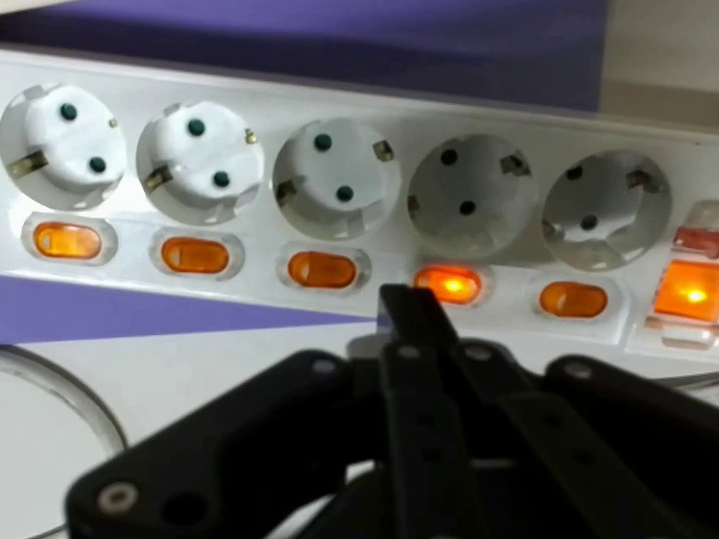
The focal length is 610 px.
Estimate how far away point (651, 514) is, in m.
0.075
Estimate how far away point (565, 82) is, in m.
0.214
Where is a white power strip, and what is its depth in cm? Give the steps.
Location: (276, 171)
Edges: (308, 309), (334, 90)
Size in pixels = √((334 − 308)² + (309 − 90)²) = 221 px
Actual size ≈ 7.2 cm
Depth = focal length × actual size ÷ size in pixels = 610 × 7.2 ÷ 221 = 19.9 cm
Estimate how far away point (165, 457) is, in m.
0.093
